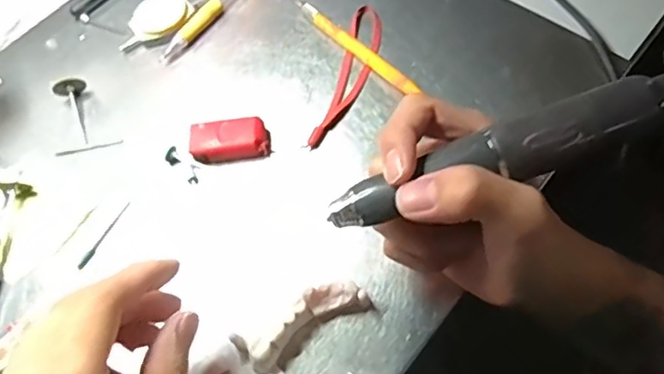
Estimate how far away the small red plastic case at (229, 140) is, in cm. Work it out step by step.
Edges: (188, 146), (270, 135)
Actual span: about 4.9 cm
Span in the image = sqrt((270 - 188)^2 + (146 - 135)^2) = 83 px
Focal length: about 560 px
Depth = focal length * actual span / span in the image = 560 * 4.9 / 83 = 33.1 cm
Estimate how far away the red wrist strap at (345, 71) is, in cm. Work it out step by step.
Edges: (368, 5), (316, 148)
Actual span: about 9.9 cm
Span in the image = sqrt((368 - 316)^2 + (148 - 5)^2) = 152 px
Depth = focal length * actual span / span in the image = 560 * 9.9 / 152 = 36.5 cm
